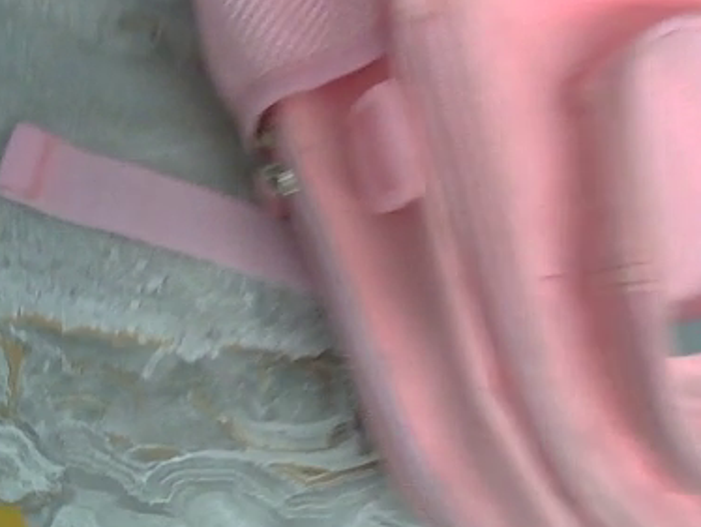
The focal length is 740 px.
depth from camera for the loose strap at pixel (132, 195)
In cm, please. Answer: 25.5 centimetres
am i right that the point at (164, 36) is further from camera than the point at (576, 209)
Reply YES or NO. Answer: YES
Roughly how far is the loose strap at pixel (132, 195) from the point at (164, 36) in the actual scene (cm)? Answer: 6.3 centimetres
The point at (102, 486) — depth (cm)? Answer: 23.0 centimetres
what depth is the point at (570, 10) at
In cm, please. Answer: 20.2 centimetres
